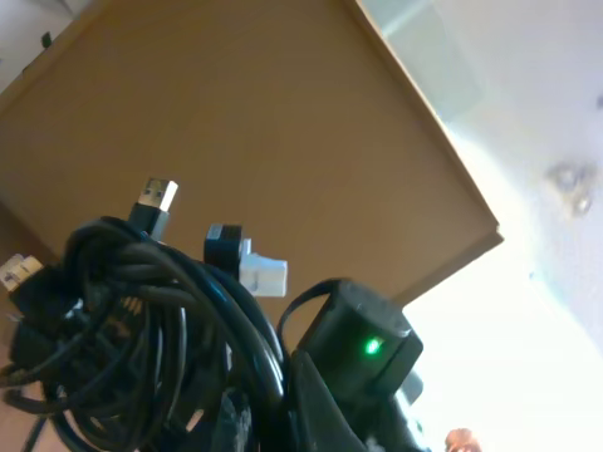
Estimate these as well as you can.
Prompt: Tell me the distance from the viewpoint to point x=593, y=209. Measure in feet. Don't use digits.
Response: seven feet

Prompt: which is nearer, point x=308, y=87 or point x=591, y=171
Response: point x=308, y=87

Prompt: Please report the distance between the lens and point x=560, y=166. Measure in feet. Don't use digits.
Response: seven feet

